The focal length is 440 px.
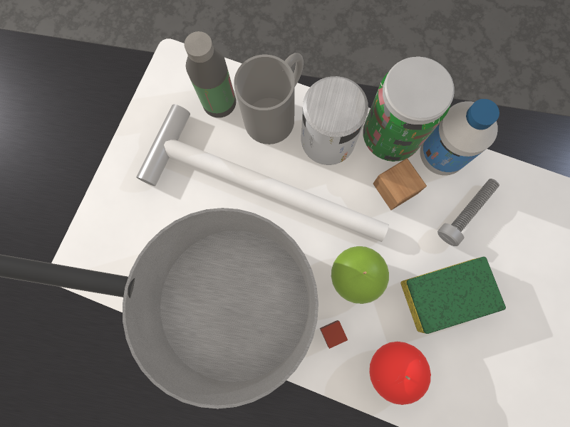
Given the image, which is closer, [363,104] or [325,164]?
[363,104]

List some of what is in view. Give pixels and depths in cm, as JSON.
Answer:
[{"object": "sponge", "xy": [452, 295], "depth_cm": 52.1}, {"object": "bottle", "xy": [460, 136], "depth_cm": 49.1}, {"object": "mug", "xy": [268, 90], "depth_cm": 58.9}, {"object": "pot", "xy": [206, 305], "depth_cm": 55.5}]

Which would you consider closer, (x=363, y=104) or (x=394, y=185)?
(x=363, y=104)

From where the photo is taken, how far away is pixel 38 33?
4.606 feet

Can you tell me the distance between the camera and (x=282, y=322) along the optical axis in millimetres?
549

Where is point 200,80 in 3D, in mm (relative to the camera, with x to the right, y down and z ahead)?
(-98, -155, 511)

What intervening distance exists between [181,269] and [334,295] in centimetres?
19.9

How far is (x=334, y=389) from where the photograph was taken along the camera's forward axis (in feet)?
1.760

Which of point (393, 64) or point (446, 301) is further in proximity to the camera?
point (393, 64)

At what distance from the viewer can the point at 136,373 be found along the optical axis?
54.6cm

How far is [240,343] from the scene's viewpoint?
1.789ft

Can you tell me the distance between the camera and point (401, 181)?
0.543 meters

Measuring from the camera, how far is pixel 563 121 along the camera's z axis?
60.2 cm

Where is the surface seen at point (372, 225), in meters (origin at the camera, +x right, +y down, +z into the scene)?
(0.109, 0.015, 0.550)

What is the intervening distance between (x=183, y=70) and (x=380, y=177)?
0.318 m

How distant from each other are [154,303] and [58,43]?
1.346 feet

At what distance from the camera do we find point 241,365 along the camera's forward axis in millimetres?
540

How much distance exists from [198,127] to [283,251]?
210 mm
